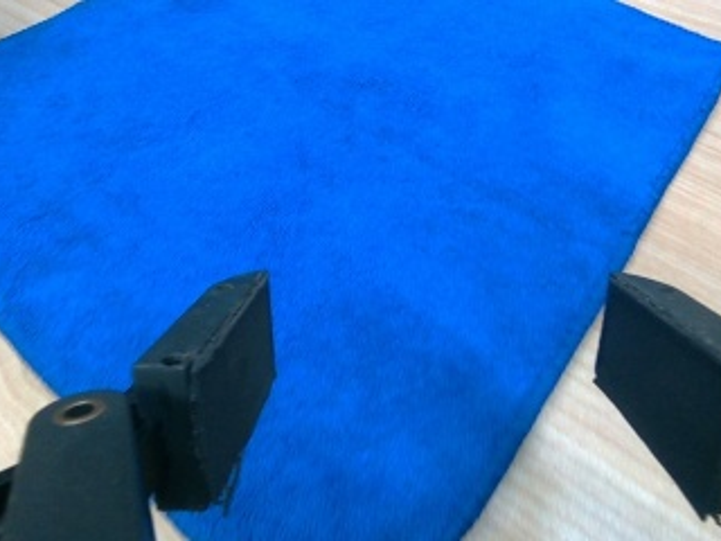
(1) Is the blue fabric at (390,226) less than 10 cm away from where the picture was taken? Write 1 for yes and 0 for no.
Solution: 0
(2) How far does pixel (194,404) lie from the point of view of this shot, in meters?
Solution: 0.067 m
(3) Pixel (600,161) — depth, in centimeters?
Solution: 18.7 cm
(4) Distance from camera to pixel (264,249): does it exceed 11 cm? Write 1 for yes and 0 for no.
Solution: 1
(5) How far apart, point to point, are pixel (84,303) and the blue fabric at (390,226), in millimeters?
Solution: 109 mm
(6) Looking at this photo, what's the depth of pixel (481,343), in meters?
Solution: 0.151 m
